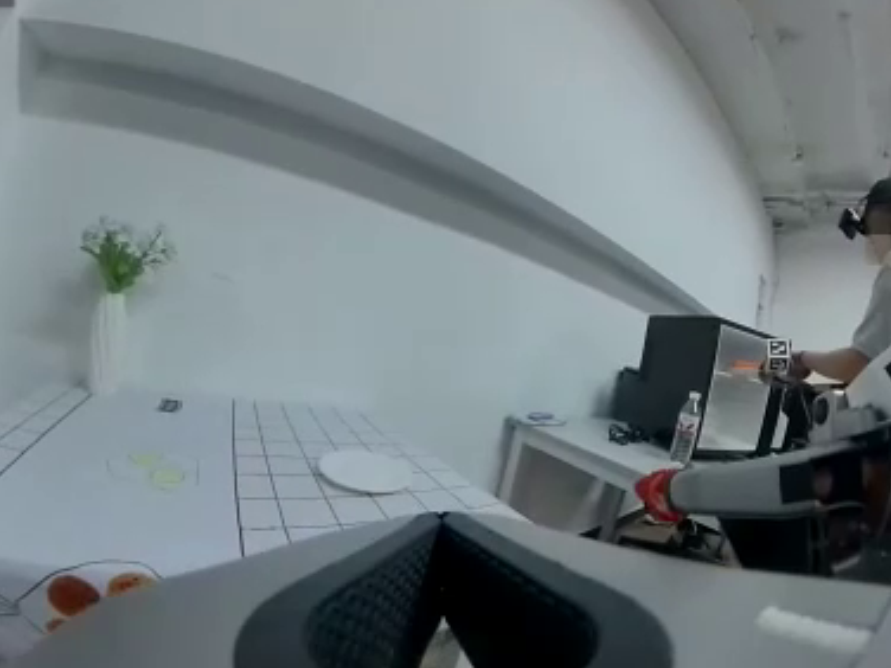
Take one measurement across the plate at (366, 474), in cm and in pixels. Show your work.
Real size: about 15.7 cm
Opposite edges: (316, 465), (414, 479)
Size in the image = sqrt((414 - 316)^2 + (479 - 465)^2) = 99 px
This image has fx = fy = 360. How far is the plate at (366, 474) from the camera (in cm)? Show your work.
Depth = focal length * real size / size in the image = 360 * 15.7 / 99 = 57.1 cm
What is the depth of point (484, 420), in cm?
113.9
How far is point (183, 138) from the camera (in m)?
0.59
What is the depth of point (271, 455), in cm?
52.7
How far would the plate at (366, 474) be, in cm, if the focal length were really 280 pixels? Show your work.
Depth = focal length * real size / size in the image = 280 * 15.7 / 99 = 44.4 cm
